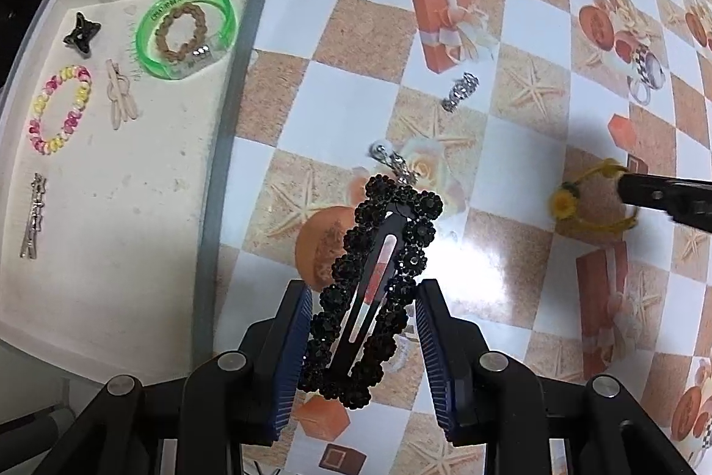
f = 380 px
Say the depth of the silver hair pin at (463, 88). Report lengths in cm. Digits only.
24.9
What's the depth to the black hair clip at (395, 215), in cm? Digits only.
12.9
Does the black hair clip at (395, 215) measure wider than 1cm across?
Yes
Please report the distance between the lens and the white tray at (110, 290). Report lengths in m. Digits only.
0.202
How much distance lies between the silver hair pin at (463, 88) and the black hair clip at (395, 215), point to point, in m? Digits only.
0.155
